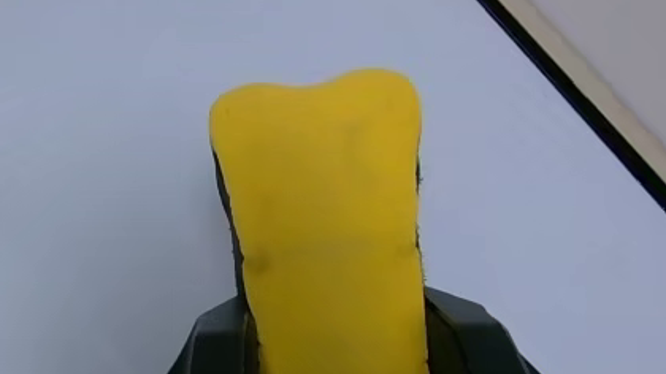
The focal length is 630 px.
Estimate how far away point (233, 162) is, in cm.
9.7
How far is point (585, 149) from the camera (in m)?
0.164
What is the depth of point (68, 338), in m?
0.167
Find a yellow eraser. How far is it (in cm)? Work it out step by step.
Location: (316, 157)
Endpoints: (249, 302), (422, 281)
Span in pixels = √((422 − 249)² + (302 − 281)²) = 174 px
Actual span ≈ 2.5 cm
Depth = focal length × actual span ÷ span in pixels = 630 × 2.5 ÷ 174 = 9.1 cm
